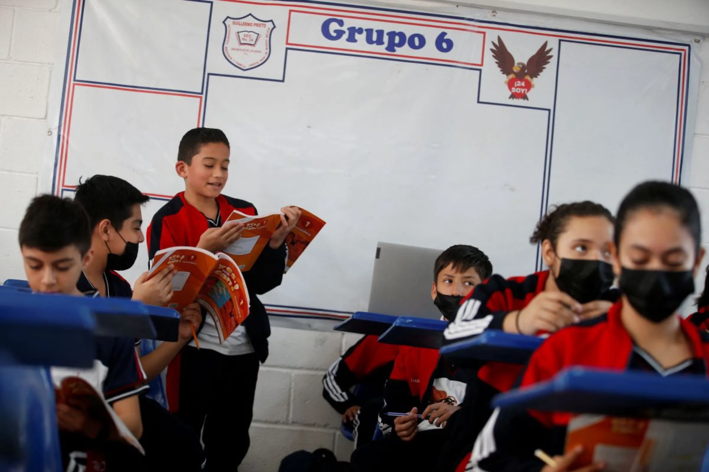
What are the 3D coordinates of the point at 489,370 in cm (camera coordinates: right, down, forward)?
(30, 29, 159)

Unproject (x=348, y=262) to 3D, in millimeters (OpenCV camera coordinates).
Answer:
(-28, 120, 3217)

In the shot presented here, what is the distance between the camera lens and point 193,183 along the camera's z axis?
8.26 ft

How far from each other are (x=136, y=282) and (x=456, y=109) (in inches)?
71.5

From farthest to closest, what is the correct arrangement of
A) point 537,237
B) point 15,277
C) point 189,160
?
1. point 15,277
2. point 189,160
3. point 537,237

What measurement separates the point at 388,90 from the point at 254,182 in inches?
28.5

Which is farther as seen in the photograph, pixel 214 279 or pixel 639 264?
pixel 214 279

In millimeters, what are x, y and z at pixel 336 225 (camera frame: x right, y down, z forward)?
(-82, -45, 3221)

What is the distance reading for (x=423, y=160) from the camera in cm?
324

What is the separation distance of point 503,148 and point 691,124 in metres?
0.87

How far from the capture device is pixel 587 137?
3.26m

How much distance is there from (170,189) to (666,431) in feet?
8.38

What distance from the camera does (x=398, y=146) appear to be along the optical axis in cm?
324

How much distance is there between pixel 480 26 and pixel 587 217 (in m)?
1.92

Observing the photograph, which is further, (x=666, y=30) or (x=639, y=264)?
(x=666, y=30)

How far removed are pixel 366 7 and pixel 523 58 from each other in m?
0.74

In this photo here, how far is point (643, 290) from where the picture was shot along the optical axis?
1165mm

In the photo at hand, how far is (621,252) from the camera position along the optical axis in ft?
4.01

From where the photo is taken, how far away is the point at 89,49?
3191mm

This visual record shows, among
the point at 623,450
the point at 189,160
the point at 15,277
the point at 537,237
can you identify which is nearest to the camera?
the point at 623,450

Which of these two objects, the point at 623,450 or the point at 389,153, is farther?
the point at 389,153

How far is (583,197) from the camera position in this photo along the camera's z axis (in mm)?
3246

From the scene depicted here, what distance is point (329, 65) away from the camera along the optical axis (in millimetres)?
3238
